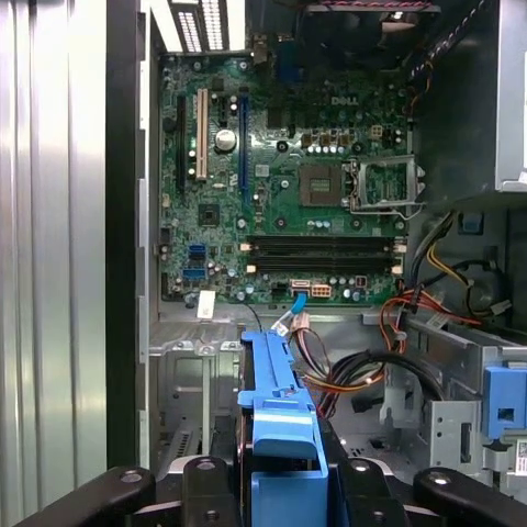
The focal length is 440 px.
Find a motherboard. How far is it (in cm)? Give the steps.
Position in the image: (291, 187)
Edge pixels: (286, 298), (291, 82)
Size in pixels = sqrt((291 - 286)**2 + (298 - 82)**2) = 216 px
True size ~ 21.4 cm
Distance from the camera = focal length * true size / size in pixels = 440 * 21.4 / 216 = 43.6 cm
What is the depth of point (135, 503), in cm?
9.9
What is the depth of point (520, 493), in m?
0.30
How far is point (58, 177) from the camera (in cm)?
44.6
